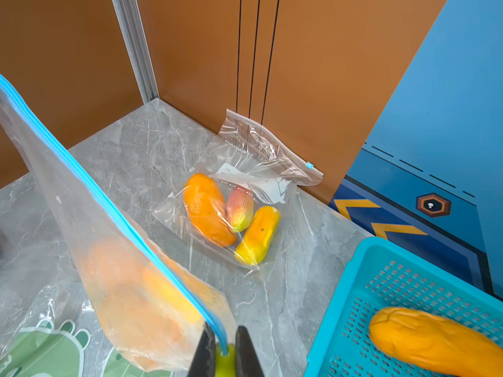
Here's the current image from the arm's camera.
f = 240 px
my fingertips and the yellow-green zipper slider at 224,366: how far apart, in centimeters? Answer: 1.4
